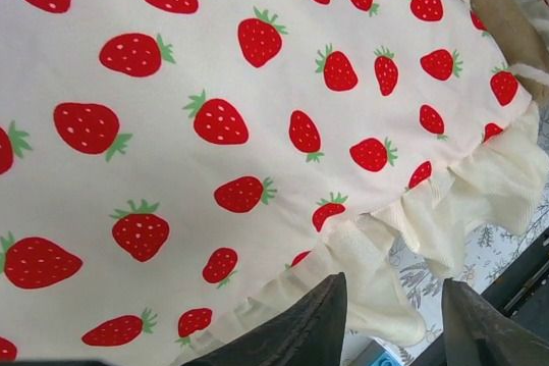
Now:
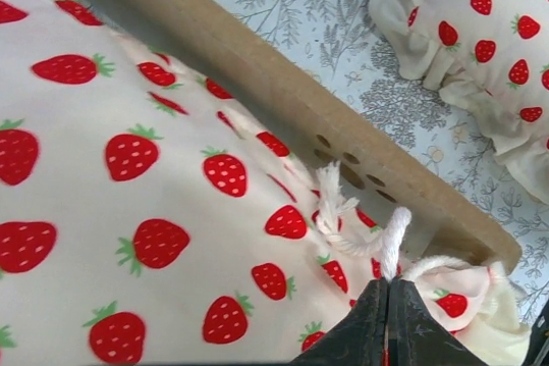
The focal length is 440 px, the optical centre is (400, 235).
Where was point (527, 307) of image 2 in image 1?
[538, 216]
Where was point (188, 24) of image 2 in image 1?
out of view
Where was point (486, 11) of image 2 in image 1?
out of view
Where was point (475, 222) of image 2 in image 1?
[526, 24]
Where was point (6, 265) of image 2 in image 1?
out of view
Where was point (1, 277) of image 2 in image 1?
out of view
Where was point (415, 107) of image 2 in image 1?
hidden
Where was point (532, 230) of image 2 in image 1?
out of view
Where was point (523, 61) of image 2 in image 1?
out of view
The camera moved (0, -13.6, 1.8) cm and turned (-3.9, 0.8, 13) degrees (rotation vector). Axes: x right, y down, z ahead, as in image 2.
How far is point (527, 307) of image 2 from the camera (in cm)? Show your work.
In image 1: (538, 216)
Lens distortion: small
Corrected for the turn = (538, 216) rotated by (3.9, -0.8, -13) degrees = (521, 156)
Shift in y = 156 - 307 = -151 px
Pixels from centre = 156 - 235 = -79 px
Depth = (focal length * move down - pixels from centre * move ahead) / shift = (440 * (-13.6) - (-79) * 1.8) / (-151) = (-5984 - (-142.2)) / (-151) = -5841.8 / (-151) = 38.7 cm
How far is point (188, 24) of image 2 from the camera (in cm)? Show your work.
In image 1: out of view, so can't triangulate
Depth by eye: about 18.3 cm
